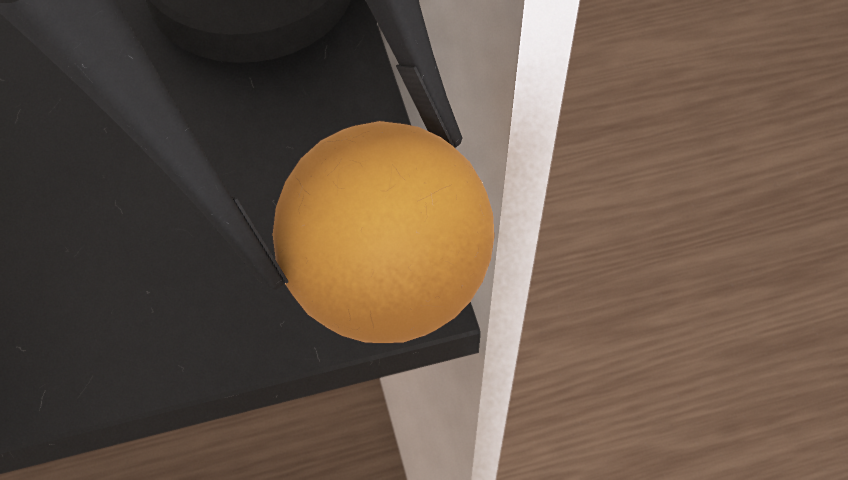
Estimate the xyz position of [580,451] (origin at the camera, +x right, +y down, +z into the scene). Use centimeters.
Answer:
(23.1, 31.2, 150.8)

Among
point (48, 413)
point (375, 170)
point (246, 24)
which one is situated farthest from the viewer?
point (246, 24)

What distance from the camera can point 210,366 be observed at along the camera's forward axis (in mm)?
565

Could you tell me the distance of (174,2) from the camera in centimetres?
66.0

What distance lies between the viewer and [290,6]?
2.157ft

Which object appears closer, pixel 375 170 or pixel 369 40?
pixel 375 170

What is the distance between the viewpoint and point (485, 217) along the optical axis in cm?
34.3

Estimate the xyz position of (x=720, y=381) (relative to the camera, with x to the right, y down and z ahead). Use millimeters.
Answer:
(454, 217, 1565)

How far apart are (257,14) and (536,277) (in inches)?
42.02

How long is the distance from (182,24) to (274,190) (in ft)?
0.42

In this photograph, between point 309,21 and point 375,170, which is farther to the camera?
point 309,21

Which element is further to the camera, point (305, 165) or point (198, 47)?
point (198, 47)

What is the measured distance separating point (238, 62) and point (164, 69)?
0.163 ft

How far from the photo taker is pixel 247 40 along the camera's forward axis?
2.153 ft

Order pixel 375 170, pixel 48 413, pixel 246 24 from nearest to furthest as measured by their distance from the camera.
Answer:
1. pixel 375 170
2. pixel 48 413
3. pixel 246 24

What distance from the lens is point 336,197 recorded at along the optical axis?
323 mm

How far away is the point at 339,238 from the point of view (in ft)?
1.05

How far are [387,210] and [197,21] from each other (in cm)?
38.0

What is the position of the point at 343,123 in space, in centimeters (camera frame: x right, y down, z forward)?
(-5.1, -7.4, 65.2)

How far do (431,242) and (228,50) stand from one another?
1.258ft

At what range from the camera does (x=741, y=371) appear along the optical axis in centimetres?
157.3

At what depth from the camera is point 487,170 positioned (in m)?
0.46

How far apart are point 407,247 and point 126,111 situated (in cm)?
9.4
